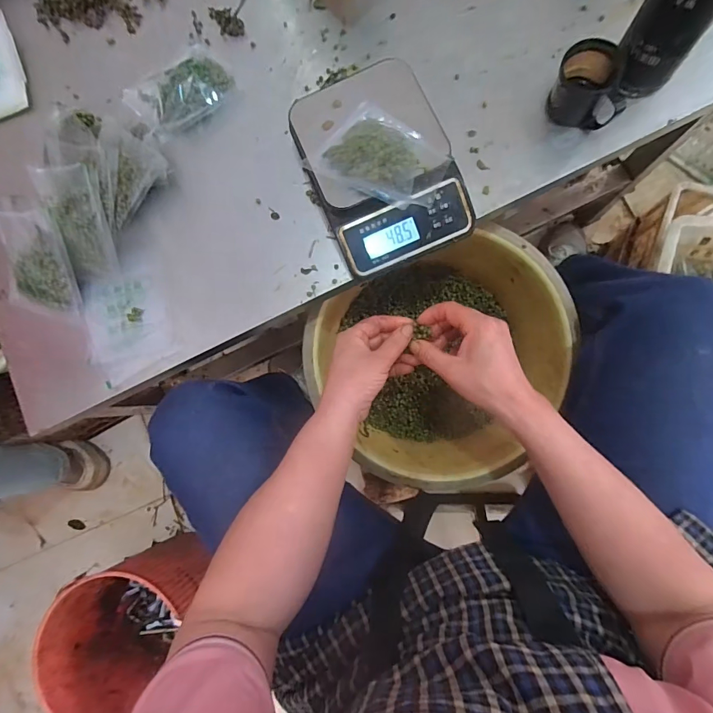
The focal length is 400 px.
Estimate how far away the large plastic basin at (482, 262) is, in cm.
59.6
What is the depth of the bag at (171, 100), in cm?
50.9
